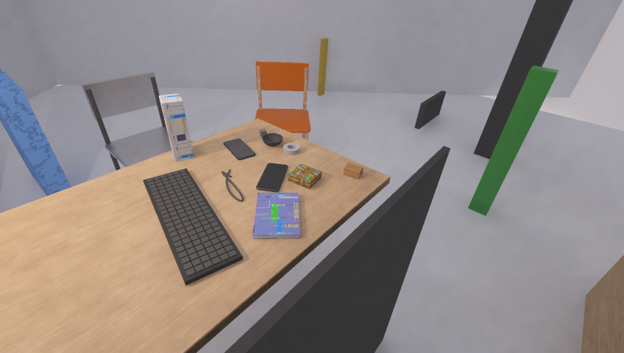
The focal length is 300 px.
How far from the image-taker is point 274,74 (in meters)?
2.416

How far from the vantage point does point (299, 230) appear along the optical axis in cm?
76.8

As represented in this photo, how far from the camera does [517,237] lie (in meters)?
2.088

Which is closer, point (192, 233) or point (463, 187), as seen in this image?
point (192, 233)

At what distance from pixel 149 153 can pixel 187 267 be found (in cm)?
148.8

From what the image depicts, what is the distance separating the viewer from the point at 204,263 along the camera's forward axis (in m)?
0.664

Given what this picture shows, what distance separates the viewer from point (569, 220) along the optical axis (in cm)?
225.9

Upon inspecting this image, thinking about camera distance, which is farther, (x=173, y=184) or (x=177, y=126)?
(x=177, y=126)

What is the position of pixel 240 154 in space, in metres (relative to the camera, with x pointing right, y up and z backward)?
(-0.258, 0.081, -1.077)

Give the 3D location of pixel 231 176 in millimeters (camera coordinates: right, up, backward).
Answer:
(-260, 1, -969)

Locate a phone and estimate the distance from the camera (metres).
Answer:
(239, 149), 1.102 metres

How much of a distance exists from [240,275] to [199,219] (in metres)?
0.205

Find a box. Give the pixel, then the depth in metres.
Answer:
[305, 176], 0.945 metres

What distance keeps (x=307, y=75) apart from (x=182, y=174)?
1.736m

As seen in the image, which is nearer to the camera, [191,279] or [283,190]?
[191,279]

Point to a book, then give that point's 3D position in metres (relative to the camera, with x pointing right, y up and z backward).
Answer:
[277,216], at (-0.094, -0.108, -0.807)

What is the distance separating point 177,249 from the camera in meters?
0.692

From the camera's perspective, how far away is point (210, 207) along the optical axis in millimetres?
826

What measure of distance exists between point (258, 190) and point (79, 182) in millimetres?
2198

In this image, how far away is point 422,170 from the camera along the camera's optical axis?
29.57 inches
